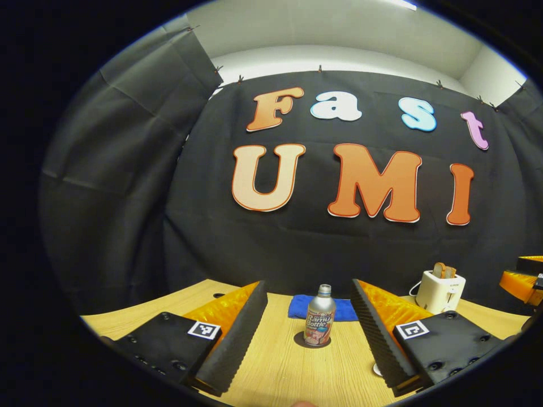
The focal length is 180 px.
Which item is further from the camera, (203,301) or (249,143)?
(249,143)

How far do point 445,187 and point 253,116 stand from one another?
97.6 cm

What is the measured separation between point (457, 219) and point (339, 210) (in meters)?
0.554

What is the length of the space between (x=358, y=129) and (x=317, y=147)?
208mm

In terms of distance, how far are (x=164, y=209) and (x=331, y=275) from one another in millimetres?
789

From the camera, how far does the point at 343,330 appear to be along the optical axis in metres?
0.343

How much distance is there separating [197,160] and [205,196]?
0.741 feet

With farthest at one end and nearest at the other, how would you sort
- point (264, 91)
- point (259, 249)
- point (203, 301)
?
point (264, 91), point (259, 249), point (203, 301)

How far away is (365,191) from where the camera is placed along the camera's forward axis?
57.2cm

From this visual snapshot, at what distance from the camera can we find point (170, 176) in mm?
776

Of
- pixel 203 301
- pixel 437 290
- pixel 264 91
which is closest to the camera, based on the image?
pixel 437 290

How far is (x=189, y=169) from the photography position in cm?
79.7

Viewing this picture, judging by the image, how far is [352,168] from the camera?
0.594 meters

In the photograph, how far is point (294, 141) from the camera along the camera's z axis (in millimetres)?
689

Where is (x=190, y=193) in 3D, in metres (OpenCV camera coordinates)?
(-0.367, -0.050, 0.755)

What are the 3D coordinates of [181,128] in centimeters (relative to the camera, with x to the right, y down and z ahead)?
(-51.5, -45.9, 82.5)

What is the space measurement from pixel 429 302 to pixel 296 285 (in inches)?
19.18

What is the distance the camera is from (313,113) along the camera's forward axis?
699 millimetres

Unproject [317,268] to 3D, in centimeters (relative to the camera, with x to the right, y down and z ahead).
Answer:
(15.5, 26.6, 59.1)

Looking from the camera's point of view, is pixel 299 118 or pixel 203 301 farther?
pixel 299 118

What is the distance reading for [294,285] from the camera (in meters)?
0.603

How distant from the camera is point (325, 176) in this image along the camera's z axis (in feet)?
2.035

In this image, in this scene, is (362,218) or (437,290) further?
(362,218)
